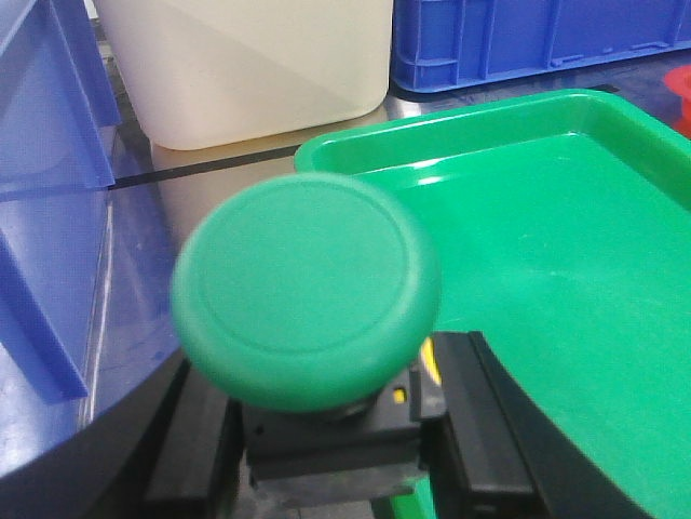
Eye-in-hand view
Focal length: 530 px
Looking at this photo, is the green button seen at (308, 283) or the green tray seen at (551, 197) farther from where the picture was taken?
the green tray
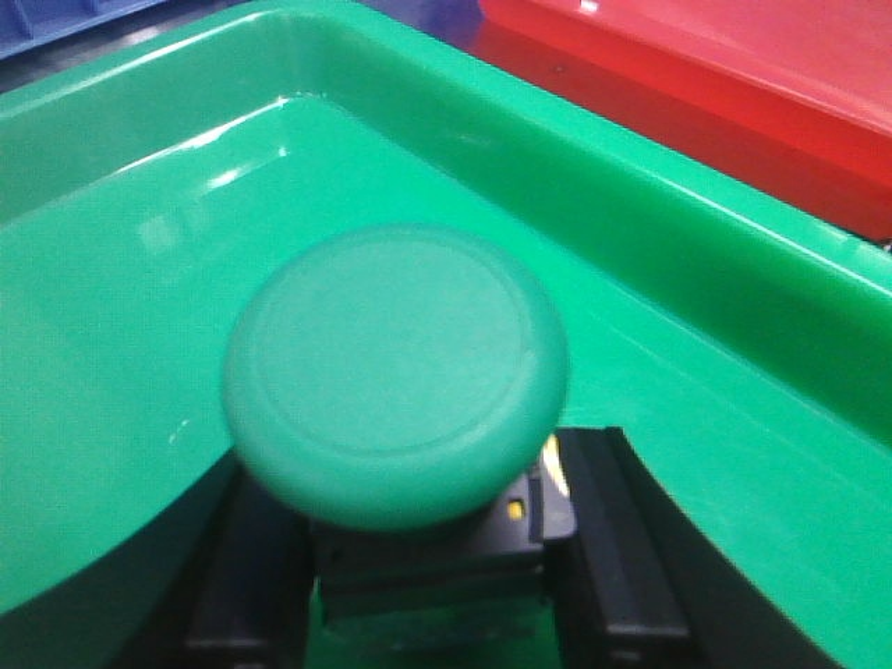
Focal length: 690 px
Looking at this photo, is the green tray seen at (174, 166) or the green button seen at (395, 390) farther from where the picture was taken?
the green tray
